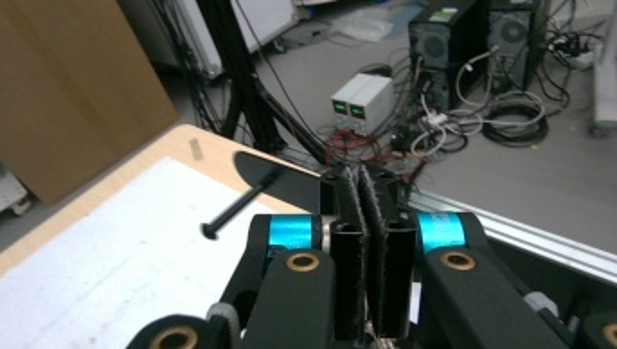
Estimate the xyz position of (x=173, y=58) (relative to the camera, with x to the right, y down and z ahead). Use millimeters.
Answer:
(-768, -660, 2252)

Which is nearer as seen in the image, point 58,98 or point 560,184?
point 560,184

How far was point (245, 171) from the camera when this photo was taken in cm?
19.9

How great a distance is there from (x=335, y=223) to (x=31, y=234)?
62.1cm

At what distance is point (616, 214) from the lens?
1069 mm

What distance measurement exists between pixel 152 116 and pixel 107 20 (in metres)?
0.464

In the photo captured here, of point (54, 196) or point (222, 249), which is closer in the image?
point (222, 249)

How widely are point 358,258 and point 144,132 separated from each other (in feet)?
6.734

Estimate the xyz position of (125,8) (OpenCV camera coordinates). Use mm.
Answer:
(-994, -902, 2147)

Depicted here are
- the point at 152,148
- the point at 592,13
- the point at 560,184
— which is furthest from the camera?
the point at 592,13

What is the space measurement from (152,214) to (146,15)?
1.965 metres

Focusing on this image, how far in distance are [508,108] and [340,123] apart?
64.8 centimetres

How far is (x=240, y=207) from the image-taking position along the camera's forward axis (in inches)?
7.05

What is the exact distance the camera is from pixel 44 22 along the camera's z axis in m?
1.514

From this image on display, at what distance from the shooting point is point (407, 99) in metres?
1.605

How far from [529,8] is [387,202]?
1.575 meters

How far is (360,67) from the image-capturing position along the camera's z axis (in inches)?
80.66

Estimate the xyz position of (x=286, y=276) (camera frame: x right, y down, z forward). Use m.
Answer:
(-0.004, 0.017, 0.066)

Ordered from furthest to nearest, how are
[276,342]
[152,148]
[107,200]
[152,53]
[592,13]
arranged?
[152,53] > [592,13] > [152,148] > [107,200] > [276,342]

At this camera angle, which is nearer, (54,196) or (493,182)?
(493,182)

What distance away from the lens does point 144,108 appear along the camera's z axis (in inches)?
75.35

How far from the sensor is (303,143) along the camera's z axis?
4.819ft

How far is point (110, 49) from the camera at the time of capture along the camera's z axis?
5.643ft
